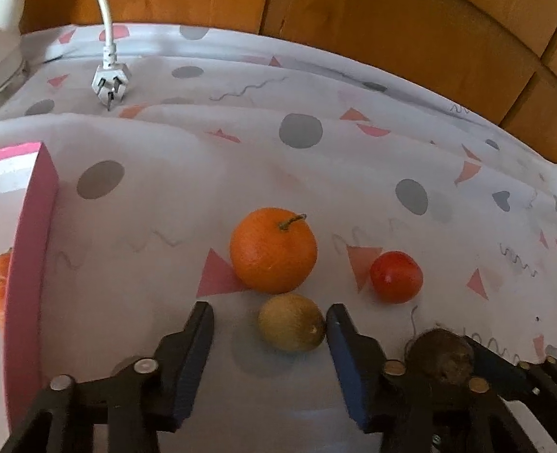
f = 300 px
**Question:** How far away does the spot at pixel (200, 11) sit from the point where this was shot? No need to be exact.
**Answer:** 0.25 metres

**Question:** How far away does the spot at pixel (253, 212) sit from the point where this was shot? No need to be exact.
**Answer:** 0.13 metres

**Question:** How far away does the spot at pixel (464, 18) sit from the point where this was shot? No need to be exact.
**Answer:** 0.23 metres

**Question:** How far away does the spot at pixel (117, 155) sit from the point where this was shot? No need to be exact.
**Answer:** 0.15 metres

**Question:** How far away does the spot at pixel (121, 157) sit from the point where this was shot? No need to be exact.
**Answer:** 0.15 metres

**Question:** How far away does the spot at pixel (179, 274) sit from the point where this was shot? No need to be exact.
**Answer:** 0.13 metres

